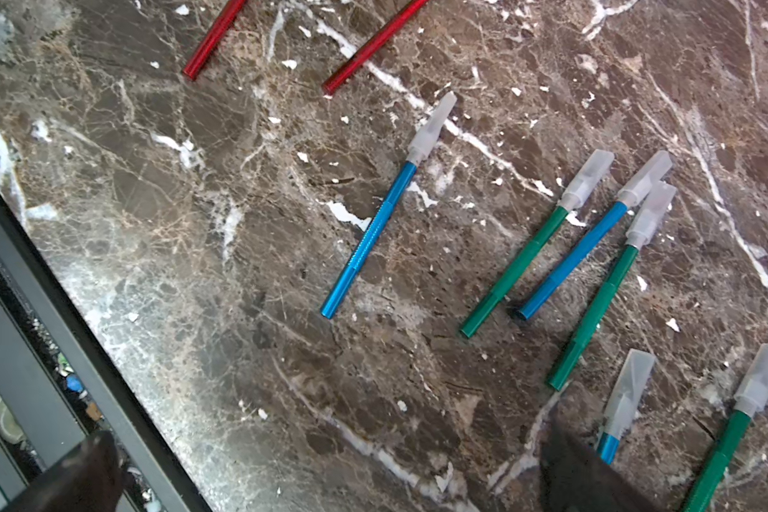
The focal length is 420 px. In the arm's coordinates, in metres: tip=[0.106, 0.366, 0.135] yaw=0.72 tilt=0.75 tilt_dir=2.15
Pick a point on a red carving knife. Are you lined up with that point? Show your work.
Red carving knife: pixel (227, 15)
Where the gripper would land if lowered vertically: (293, 389)
Offset right in the picture: about -0.046 m
Offset up in the picture: about 0.193 m
Picture right, in the arm's axes = (cos(yaw), sin(yaw)) = (cos(0.72), sin(0.72)) = (0.752, 0.659)
Picture up, in the arm's axes = (-sin(yaw), cos(yaw)) = (-0.659, 0.752)
Move = offset right * picture right + offset up * picture up = -0.046 * (0.752, 0.659) + 0.193 * (-0.659, 0.752) = (-0.162, 0.115) m
New position = tip + move = (0.106, 0.366) + (-0.162, 0.115) = (-0.056, 0.481) m
Distance to move = sqrt((-0.162)^2 + 0.115^2) = 0.199 m
Lined up (within 0.02 m)? 0.199 >= 0.02, so no
